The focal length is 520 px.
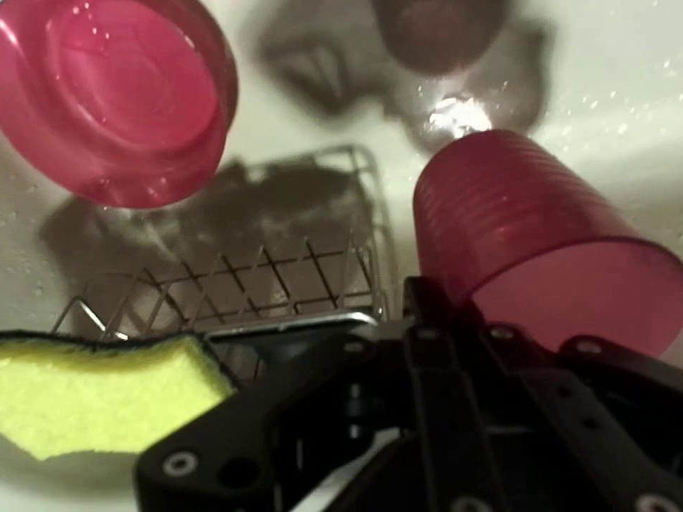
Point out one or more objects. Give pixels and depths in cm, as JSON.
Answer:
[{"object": "cup", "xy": [511, 208], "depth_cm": 14.3}]

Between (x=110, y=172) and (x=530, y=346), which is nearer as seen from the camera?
(x=530, y=346)

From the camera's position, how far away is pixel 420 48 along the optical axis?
0.277m

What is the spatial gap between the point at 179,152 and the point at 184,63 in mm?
52

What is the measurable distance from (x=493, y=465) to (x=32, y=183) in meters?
0.333

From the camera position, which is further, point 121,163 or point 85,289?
point 85,289

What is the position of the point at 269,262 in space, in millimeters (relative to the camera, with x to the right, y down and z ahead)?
(-49, 5, 354)

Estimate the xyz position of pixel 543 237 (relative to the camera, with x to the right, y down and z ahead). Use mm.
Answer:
(50, -5, 130)

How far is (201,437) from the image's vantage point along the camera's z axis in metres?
0.090

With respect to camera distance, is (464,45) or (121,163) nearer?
(464,45)

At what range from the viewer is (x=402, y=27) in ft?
0.889

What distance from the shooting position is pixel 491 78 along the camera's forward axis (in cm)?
28.4

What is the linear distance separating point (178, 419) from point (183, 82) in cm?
17.9

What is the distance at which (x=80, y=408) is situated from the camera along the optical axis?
0.221 meters

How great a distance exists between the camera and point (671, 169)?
309 mm

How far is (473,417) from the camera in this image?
9.0 cm

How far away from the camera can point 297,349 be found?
0.708 feet
